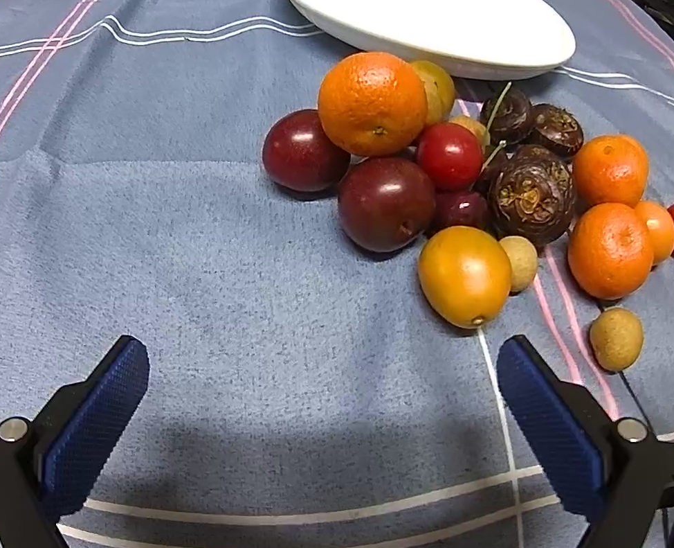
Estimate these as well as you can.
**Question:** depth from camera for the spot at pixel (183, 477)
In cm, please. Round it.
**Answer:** Estimated at 13 cm.

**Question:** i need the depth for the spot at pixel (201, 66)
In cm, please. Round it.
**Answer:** The depth is 25 cm.

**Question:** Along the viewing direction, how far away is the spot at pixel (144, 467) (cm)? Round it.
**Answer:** Somewhere near 13 cm.

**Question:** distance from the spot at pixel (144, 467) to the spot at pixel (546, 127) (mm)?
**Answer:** Approximately 263 mm.

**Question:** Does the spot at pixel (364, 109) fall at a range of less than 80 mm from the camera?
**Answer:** no

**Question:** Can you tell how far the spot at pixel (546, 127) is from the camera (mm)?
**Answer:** Its depth is about 222 mm.

